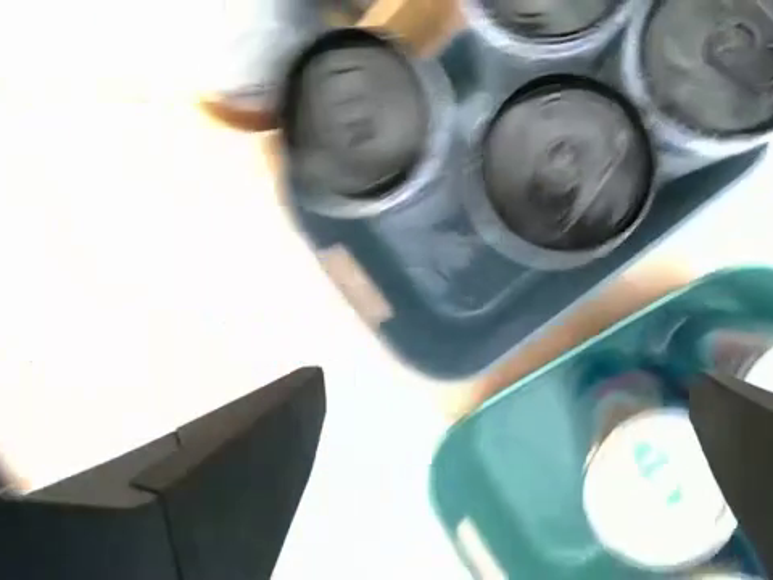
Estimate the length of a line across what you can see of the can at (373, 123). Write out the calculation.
True size ~ 5.2 cm
Edges: (281, 123), (450, 123)
Apparent size = 450 - 281 = 169 px
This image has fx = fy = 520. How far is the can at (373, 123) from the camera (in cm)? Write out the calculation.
Depth = focal length * true size / apparent size = 520 * 5.2 / 169 = 16.0 cm
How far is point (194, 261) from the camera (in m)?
0.327
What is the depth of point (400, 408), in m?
0.322
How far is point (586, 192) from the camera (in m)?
0.200
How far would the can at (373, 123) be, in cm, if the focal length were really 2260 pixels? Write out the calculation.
Depth = focal length * true size / apparent size = 2260 * 5.2 / 169 = 69.5 cm
